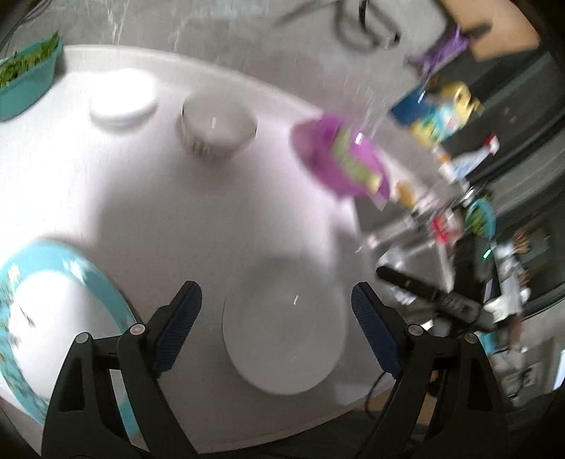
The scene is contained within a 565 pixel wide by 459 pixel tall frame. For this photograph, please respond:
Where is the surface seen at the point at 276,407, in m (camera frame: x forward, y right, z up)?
(0.199, -0.002, -0.219)

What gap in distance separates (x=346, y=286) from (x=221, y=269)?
210mm

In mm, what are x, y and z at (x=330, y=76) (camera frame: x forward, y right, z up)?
(340, 102, 300)

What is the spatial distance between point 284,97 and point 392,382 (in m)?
0.622

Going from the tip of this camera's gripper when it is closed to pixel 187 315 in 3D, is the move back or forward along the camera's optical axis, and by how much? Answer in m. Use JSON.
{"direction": "back", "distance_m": 0.043}

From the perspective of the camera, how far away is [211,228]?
25.6cm

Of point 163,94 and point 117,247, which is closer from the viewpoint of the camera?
point 117,247

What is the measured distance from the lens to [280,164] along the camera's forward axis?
37.0cm

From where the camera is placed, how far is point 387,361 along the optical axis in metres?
0.064

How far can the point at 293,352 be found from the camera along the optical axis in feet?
0.804

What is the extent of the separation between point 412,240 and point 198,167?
0.902 metres

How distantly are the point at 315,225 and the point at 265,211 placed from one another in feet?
0.312

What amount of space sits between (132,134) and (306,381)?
418 millimetres

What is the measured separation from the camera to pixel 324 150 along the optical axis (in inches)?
16.01

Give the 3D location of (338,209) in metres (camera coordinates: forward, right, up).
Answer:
(0.408, 0.116, 0.038)

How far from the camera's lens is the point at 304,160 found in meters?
0.414

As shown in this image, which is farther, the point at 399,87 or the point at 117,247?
the point at 399,87

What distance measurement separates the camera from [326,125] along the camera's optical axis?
1.482ft

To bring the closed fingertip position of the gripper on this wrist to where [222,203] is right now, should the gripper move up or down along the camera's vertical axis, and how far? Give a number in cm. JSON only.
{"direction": "up", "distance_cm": 6.9}

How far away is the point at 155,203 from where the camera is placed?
8.95 inches

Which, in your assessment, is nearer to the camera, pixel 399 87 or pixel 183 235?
pixel 183 235

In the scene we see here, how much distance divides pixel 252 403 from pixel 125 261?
0.696ft

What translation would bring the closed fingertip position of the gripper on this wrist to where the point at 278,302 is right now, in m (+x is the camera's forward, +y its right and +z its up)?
(0.135, 0.001, -0.058)

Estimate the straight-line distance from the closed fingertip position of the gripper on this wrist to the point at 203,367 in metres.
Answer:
0.147

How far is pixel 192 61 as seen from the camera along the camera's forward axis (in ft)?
0.934

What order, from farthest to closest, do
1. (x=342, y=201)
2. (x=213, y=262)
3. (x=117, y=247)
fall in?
(x=342, y=201) > (x=213, y=262) > (x=117, y=247)

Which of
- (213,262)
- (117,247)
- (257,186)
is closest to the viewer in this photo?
(117,247)
